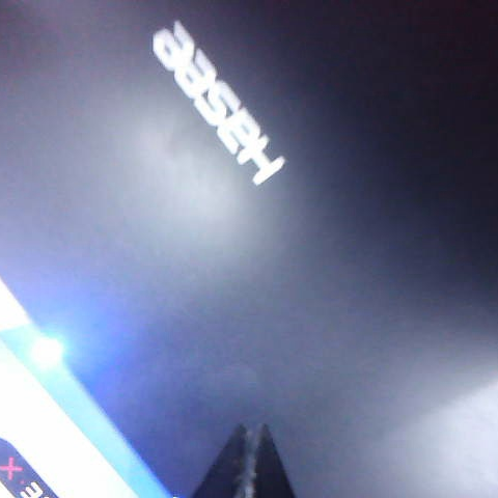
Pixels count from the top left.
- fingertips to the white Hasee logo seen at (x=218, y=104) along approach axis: 0.143 meters.
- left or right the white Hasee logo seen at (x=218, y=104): Left.
